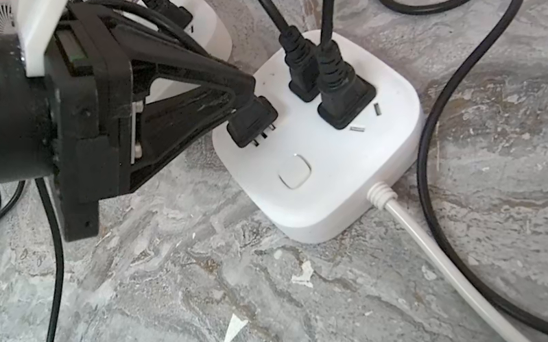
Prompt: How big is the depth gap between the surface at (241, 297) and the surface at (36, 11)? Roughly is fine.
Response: The surface at (241, 297) sits 121 mm further back.

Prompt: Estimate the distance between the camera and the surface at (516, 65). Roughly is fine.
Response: Approximately 263 mm.

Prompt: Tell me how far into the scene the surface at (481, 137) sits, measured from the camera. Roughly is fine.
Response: Roughly 255 mm.

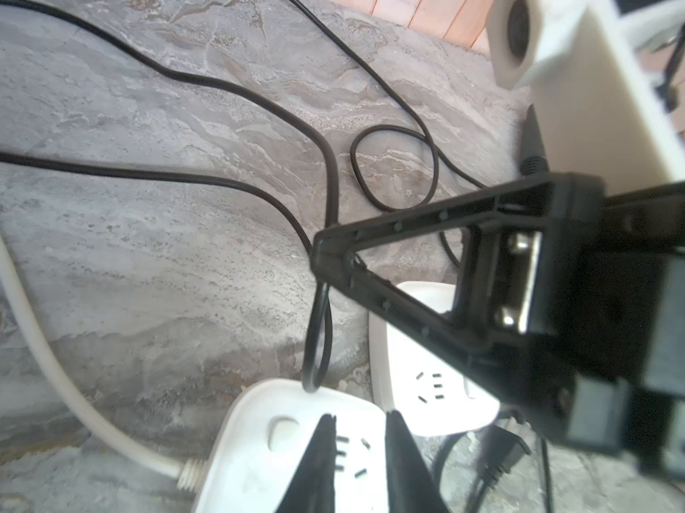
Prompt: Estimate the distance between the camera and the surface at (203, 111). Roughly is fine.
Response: Approximately 223 mm.

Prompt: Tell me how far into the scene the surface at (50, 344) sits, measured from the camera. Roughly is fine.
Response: Roughly 149 mm.

